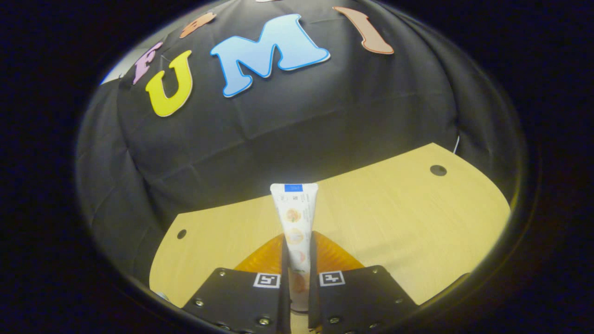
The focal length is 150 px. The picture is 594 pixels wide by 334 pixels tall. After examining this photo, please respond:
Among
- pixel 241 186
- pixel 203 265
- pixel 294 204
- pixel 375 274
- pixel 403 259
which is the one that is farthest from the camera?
pixel 241 186

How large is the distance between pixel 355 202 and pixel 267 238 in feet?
0.721

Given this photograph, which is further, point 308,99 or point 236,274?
point 308,99

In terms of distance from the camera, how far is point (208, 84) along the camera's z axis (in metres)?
0.358

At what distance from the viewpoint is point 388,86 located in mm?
344

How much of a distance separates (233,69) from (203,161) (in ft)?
1.297

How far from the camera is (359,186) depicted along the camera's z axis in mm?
364

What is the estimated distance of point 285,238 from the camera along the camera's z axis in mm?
132

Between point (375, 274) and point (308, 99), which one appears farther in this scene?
point (308, 99)

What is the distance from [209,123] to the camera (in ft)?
1.402

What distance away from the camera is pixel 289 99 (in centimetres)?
38.8

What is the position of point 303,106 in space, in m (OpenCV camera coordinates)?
(0.018, -0.211, 0.395)

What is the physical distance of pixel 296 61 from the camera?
32.0cm

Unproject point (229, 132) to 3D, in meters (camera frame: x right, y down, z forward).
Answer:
(-0.224, -0.143, 0.443)

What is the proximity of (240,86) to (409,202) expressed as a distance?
58.1 cm

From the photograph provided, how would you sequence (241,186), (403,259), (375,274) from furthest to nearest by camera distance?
(241,186), (403,259), (375,274)

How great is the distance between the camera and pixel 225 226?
0.363m

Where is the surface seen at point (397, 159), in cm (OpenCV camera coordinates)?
(31.7, -4.1, 39.9)

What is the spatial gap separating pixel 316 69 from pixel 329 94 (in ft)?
0.327

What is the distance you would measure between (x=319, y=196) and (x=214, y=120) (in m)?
0.436

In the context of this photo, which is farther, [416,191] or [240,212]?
[240,212]

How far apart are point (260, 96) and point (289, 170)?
289 mm

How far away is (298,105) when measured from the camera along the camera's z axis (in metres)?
0.394
